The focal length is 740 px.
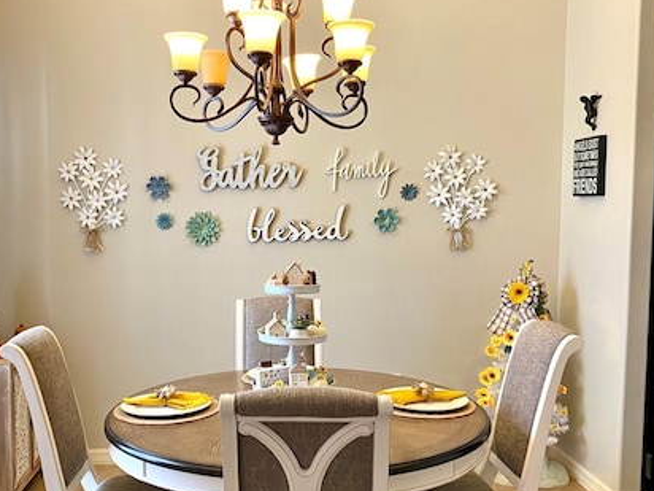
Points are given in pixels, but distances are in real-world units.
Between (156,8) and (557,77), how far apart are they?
219cm

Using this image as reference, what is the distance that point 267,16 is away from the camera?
7.26 feet

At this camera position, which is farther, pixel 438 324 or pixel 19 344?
pixel 438 324

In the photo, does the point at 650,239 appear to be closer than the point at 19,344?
No

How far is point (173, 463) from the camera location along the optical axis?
6.53ft

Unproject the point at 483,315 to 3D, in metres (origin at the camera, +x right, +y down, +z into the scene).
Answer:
(0.86, 0.39, 4.13)

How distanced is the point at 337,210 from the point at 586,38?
1.54 metres

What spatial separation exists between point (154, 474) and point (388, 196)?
7.64 ft

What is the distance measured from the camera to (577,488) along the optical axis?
12.7 feet

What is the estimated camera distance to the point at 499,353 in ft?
12.7

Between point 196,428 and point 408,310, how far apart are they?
200cm

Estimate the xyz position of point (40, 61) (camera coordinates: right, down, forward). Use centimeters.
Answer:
(-153, -98, 385)

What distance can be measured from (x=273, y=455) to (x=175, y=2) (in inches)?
112

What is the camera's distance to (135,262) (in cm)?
394

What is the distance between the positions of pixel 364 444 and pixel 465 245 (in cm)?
242

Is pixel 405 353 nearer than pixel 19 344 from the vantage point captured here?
No

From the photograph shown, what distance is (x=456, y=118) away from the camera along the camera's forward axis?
4066mm

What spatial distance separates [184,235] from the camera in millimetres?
3949

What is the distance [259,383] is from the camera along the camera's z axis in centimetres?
251

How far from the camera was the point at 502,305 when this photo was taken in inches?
157

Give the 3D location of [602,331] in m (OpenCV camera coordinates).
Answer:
(1.36, 0.43, 3.74)
